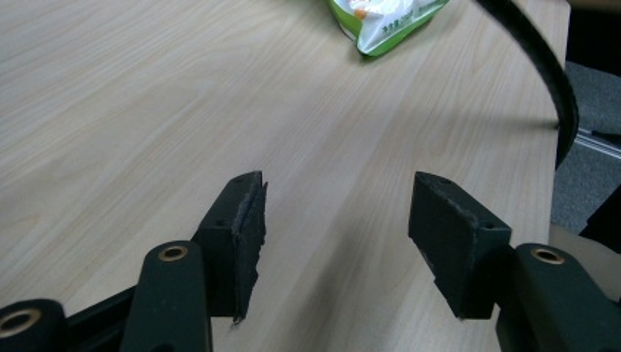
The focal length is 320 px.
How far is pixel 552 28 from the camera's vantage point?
0.302m

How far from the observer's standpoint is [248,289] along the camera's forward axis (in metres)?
0.081

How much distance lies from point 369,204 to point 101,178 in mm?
150

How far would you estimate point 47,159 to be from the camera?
182 mm

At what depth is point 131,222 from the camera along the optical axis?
0.533 feet

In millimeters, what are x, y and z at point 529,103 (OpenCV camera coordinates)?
(163, -54, 235)

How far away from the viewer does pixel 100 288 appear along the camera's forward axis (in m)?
0.143

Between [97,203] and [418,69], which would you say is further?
[418,69]

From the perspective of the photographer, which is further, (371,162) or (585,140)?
(585,140)

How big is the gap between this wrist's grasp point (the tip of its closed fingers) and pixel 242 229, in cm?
4.7

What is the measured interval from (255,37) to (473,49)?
0.187 meters

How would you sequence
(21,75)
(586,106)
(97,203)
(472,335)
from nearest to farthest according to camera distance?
(472,335) < (97,203) < (21,75) < (586,106)

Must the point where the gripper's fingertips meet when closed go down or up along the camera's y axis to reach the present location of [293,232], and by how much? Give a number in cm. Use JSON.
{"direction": "down", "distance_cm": 2.2}

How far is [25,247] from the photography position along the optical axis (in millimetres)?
152

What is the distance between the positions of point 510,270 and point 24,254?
198mm

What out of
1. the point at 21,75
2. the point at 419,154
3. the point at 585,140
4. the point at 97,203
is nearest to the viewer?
the point at 97,203

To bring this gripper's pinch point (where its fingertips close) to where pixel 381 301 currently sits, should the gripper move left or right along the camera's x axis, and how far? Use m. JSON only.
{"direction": "right", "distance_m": 0.023}

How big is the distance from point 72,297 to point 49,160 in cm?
8.7

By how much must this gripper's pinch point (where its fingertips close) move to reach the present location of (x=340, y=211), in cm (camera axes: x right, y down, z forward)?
(0.7, 1.2, 6.0)

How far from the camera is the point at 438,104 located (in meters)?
0.228

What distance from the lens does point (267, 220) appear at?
0.551 ft

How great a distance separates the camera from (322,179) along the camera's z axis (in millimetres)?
185

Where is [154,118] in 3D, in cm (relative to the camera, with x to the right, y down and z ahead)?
(-10.1, -3.8, 20.5)

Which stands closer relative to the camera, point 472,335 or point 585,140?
point 472,335

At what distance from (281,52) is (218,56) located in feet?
0.161

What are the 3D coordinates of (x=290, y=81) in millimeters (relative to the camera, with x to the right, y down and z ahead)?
(-15, -70, 234)

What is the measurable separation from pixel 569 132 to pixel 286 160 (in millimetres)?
188
